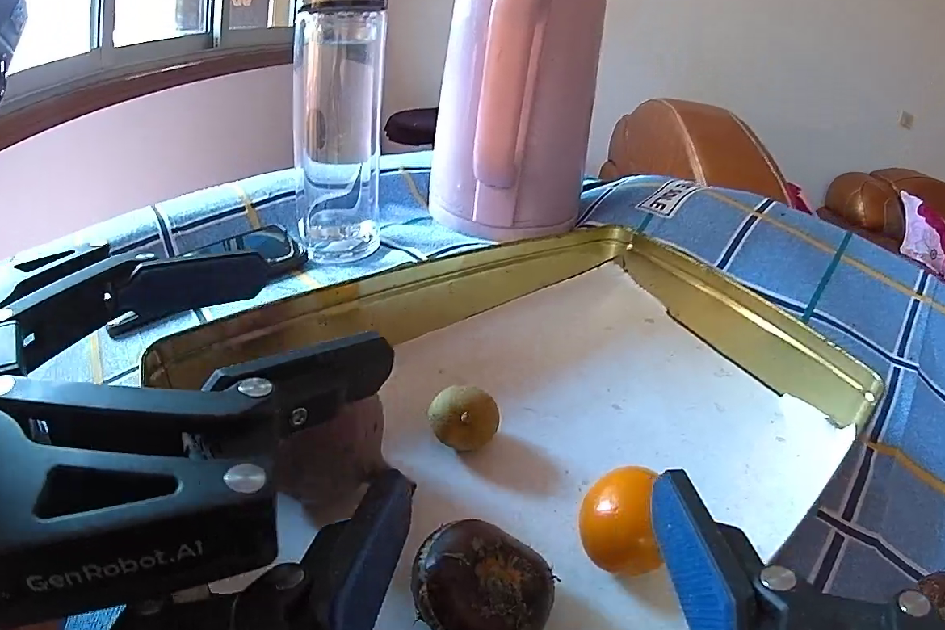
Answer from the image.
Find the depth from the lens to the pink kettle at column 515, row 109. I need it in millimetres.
~292 mm
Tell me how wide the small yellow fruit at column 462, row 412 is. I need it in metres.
~0.027 m
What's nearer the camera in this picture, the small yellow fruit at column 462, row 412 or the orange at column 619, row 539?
the orange
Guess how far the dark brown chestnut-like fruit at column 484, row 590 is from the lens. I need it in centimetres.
~12.1 cm
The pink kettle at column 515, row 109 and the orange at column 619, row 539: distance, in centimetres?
~26.1 cm
